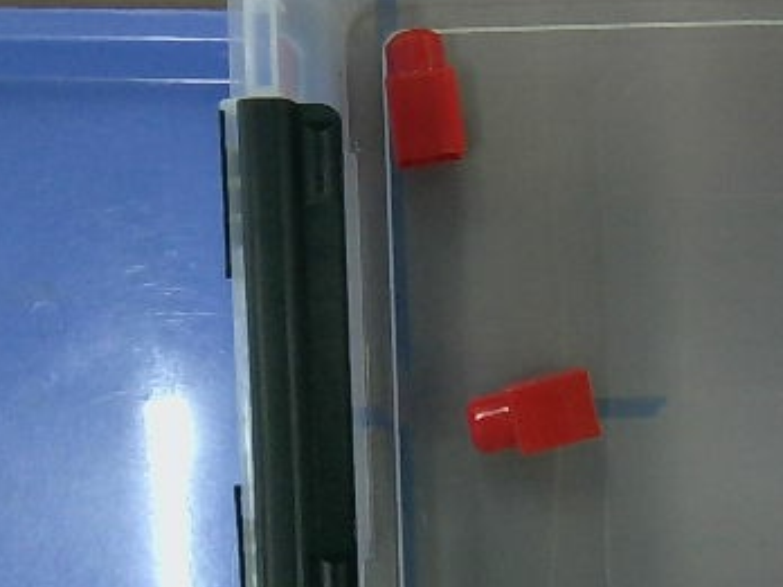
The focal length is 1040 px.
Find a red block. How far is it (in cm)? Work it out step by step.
Position in the image: (536, 414)
Edges: (472, 431), (592, 401)
Size in the image = √((592 − 472)² + (431 − 401)²) = 124 px
True size ≈ 5.6 cm
Depth = focal length × true size ÷ size in the image = 1040 × 5.6 ÷ 124 = 47.0 cm
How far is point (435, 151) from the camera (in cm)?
46.0
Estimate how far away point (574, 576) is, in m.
0.51
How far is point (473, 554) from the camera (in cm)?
50.6
